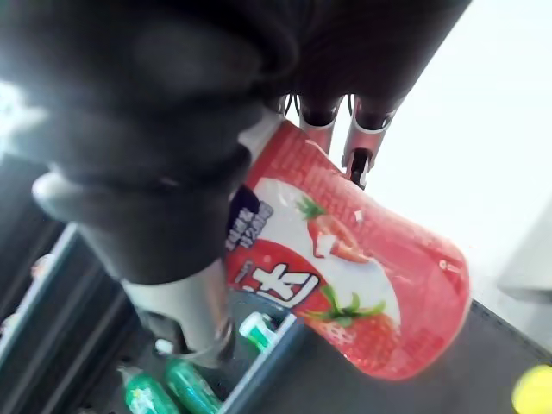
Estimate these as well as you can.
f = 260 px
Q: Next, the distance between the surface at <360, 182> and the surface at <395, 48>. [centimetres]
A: ~8.0cm
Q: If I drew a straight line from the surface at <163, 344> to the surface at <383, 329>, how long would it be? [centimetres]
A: ~7.3cm
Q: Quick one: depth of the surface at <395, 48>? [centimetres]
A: ~6.8cm
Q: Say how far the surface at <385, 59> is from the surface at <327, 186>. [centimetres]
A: ~3.9cm
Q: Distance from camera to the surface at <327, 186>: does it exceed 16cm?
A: no
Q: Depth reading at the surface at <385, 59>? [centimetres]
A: ~7.1cm
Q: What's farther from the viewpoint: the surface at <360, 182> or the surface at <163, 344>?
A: the surface at <360, 182>
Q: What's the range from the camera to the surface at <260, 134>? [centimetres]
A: ~8.1cm
